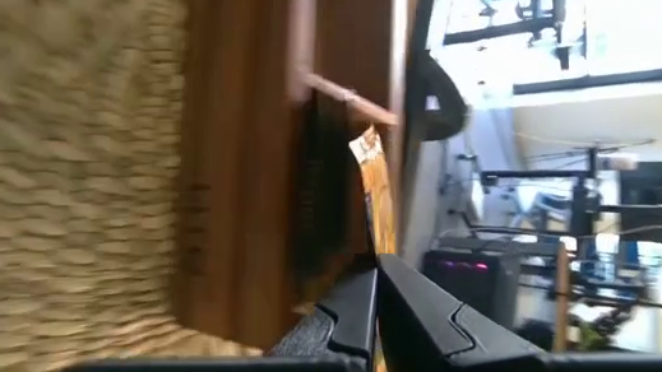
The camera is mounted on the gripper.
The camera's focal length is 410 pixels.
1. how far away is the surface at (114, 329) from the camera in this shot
About 5.0 inches.
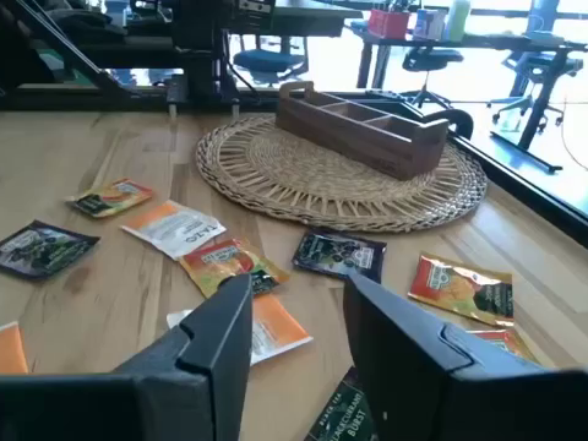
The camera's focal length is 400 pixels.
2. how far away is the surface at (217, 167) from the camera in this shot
About 19.1 inches.
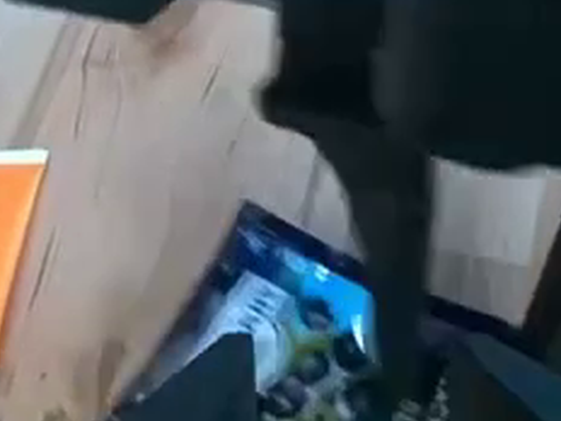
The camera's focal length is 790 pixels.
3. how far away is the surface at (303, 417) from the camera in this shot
About 6.7 inches.
